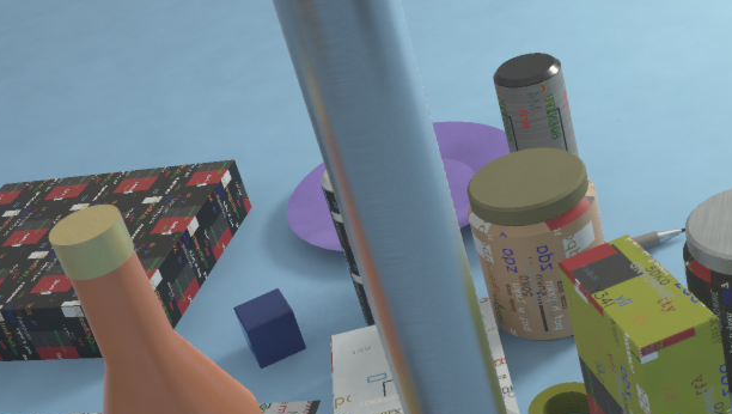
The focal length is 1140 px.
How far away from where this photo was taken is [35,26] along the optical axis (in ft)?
6.012

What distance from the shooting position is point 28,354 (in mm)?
961

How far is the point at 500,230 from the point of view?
2.507 feet

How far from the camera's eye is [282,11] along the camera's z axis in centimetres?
40.8

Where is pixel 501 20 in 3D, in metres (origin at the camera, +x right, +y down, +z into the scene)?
(0.158, -0.217, 1.334)

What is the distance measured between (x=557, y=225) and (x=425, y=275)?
12.50 inches

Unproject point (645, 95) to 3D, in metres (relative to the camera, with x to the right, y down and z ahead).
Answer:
(0.264, -0.106, 1.083)

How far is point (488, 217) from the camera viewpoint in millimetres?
766

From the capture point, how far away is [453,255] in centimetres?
45.9

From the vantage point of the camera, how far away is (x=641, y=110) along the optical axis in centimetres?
105.9

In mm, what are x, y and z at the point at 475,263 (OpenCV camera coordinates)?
(88, 45, 913)

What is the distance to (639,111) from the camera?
1.058 meters

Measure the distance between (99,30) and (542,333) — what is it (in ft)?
3.684

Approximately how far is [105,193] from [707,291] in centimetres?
60.9

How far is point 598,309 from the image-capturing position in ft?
1.784
